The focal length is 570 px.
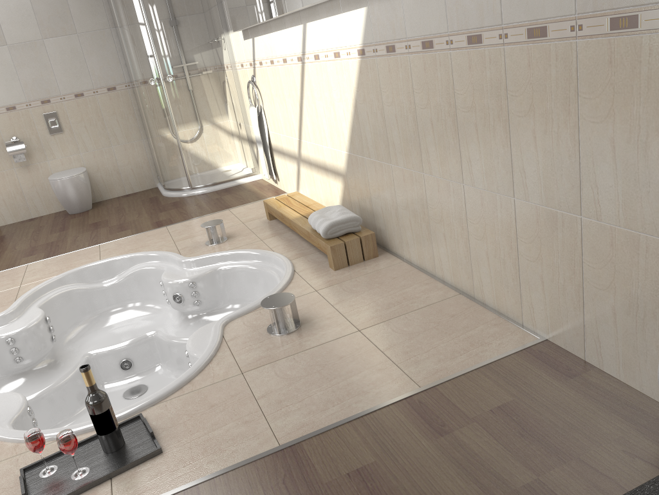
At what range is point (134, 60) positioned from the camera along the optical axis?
5.02 m

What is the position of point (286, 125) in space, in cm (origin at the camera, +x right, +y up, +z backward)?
(-32, 90, -420)

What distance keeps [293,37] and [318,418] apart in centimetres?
252

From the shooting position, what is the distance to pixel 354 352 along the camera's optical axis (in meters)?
2.18

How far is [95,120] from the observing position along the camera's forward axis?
18.3 ft

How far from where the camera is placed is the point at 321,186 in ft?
12.7

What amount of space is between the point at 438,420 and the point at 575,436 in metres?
0.38

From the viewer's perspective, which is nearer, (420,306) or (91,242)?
(420,306)

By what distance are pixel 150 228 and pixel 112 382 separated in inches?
52.5

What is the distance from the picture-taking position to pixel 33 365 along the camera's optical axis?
10.8ft

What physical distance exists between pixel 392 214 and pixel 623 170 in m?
1.49

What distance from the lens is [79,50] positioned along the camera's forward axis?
537 centimetres

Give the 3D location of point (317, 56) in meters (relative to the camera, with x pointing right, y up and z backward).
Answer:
(-0.07, 1.09, -3.26)

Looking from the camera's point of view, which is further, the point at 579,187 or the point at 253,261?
the point at 253,261

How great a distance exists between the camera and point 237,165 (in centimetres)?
533

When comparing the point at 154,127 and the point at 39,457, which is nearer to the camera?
the point at 39,457

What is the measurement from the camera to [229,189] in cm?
526

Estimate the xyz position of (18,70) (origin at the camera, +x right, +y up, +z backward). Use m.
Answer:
(-2.85, 1.62, -5.23)

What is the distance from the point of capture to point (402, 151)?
2.64m

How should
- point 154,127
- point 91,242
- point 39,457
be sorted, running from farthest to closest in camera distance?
point 154,127, point 91,242, point 39,457

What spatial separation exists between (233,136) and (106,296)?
2065mm

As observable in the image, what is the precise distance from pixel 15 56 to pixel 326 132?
3.48 m

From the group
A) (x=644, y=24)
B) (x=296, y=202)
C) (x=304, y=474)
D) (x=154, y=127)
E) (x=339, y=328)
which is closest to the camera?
(x=644, y=24)
